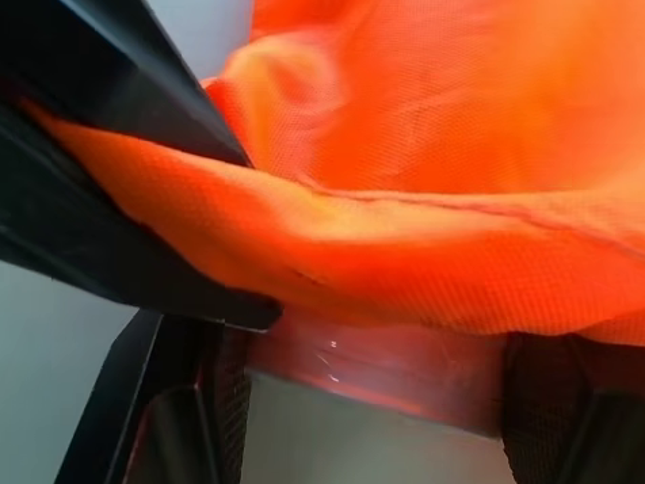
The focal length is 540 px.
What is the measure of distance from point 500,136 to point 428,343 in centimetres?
3.2

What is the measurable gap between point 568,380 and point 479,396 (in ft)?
0.058

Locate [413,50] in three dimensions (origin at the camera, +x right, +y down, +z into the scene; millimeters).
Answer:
(13, -28, 76)

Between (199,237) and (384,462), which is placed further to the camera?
(384,462)

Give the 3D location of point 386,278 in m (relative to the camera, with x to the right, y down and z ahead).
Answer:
(0.006, 0.004, 0.054)

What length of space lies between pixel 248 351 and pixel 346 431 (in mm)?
26

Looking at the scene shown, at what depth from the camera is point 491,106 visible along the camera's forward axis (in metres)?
0.073

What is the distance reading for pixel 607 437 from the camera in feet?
0.213

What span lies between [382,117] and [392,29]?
1.5 cm

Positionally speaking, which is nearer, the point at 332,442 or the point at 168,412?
the point at 168,412

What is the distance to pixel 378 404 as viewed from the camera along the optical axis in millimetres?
80

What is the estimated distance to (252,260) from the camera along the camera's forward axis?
0.176ft

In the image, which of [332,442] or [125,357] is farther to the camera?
[332,442]

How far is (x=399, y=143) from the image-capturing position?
2.86 inches

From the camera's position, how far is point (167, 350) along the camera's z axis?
0.209 ft

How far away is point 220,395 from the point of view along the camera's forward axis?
0.067m

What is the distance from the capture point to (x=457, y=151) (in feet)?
0.236

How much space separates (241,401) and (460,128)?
50mm

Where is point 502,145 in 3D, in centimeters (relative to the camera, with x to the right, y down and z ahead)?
(2.4, -1.3, 7.2)

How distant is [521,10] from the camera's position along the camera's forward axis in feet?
0.248
